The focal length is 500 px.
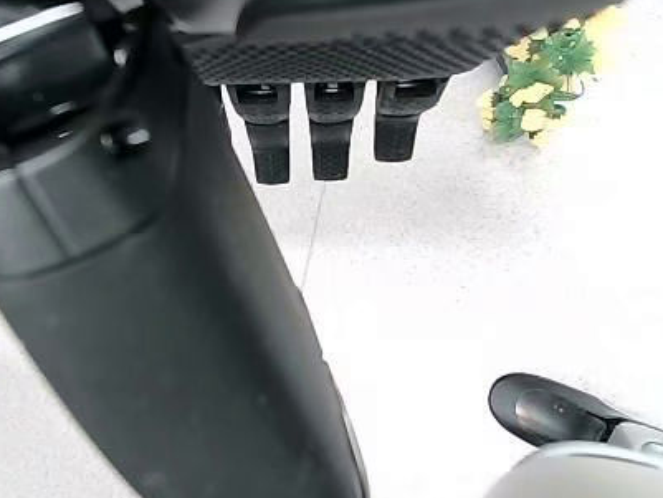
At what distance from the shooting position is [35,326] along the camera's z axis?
59 mm

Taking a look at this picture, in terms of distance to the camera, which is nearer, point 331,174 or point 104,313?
point 104,313

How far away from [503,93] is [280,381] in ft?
1.861

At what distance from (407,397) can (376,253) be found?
0.556 ft

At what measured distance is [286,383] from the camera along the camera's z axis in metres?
0.079

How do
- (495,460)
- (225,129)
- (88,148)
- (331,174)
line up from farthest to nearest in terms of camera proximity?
(495,460) → (331,174) → (225,129) → (88,148)

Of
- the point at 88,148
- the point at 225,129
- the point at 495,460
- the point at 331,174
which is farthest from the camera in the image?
the point at 495,460

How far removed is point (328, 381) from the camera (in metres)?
0.093

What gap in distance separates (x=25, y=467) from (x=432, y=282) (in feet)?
2.151

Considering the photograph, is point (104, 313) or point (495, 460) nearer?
point (104, 313)

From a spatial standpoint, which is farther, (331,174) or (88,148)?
(331,174)

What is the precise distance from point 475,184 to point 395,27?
571 millimetres

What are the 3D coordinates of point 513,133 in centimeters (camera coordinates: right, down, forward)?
(20.0, -13.1, 58.3)

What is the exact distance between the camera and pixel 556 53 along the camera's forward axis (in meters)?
0.427

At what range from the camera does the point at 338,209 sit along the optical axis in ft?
2.156

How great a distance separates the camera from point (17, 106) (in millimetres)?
53

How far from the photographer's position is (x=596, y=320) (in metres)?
0.559

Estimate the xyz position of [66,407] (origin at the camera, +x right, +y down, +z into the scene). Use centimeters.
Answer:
(-3.7, 2.2, 6.7)

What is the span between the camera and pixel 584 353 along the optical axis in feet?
1.830

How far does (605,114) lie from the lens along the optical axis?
0.585 metres

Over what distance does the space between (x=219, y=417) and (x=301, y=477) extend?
20 millimetres

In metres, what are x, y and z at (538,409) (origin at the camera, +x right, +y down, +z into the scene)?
(0.201, 0.157, 0.535)
